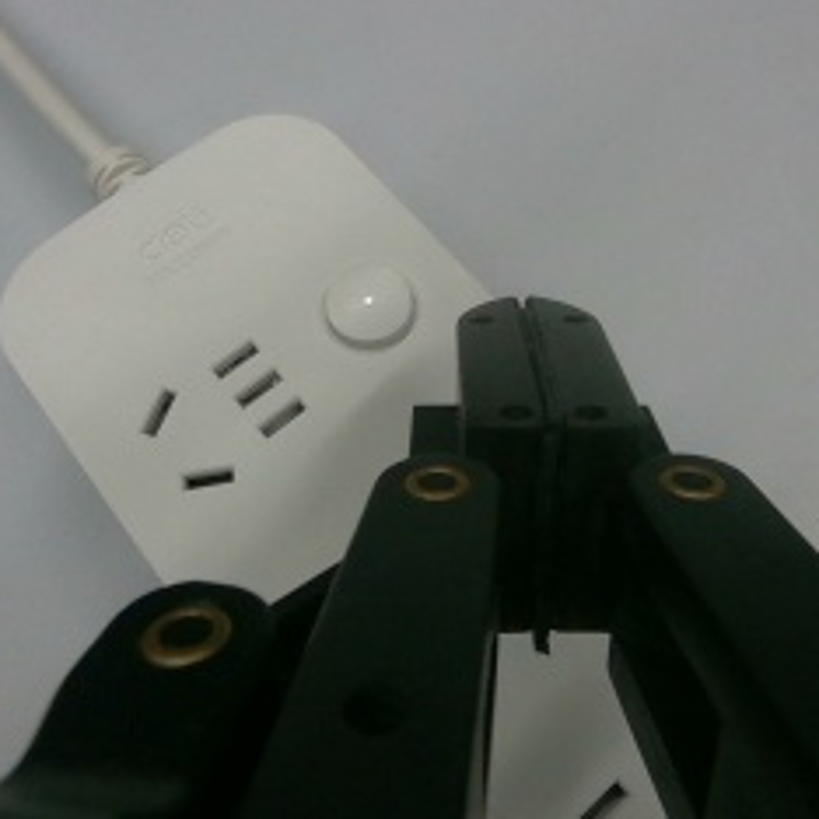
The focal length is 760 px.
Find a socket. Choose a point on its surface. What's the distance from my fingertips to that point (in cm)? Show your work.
Where the fingertips would meet: pixel (502, 366), depth ≈ 10.8 cm
Socket: pixel (236, 309), depth ≈ 12.4 cm
Forward = object depth - fingertip depth = 12.4 - 10.8 = 1.6 cm
Right of the fingertips ≈ -4.3 cm
Down from the fingertips ≈ -1.0 cm
Total distance = √(forward² + right² + down²) = √(1.6² + (-4.3)² + (-1.0)²) = 4.7 cm
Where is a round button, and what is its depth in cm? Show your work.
Pixel: (369, 299)
Edges: (327, 308), (414, 308)
Size in pixels = 414 - 327 = 87 px
True size ≈ 1.4 cm
Distance = focal length × true size / size in pixels = 760 × 1.4 / 87 = 12.2 cm
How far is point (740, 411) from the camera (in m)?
0.152
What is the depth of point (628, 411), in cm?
8.4
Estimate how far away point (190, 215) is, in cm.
12.9
